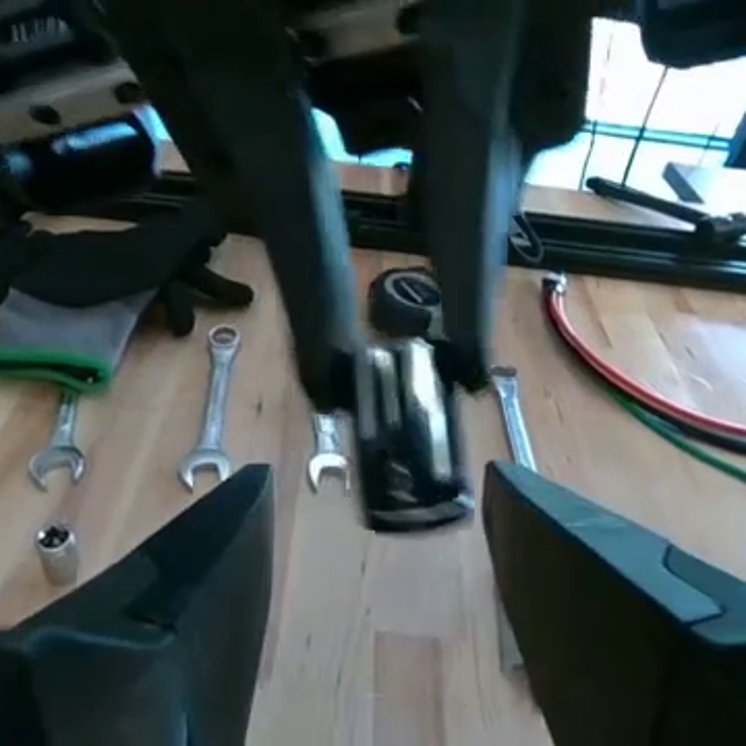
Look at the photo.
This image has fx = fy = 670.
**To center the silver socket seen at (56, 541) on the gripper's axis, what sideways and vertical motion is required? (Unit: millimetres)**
Left: 133 mm and down: 124 mm.

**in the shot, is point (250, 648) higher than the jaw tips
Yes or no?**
No.

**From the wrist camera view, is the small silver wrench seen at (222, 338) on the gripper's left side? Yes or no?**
Yes.

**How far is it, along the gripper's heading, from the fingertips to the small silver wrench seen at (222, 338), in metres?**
0.353 m.

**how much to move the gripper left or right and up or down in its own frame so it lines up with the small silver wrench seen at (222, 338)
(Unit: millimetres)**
Left: 80 mm and down: 83 mm.

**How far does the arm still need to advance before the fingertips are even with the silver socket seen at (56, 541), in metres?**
0.167 m.

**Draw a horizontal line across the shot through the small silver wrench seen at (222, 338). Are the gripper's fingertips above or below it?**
Below.

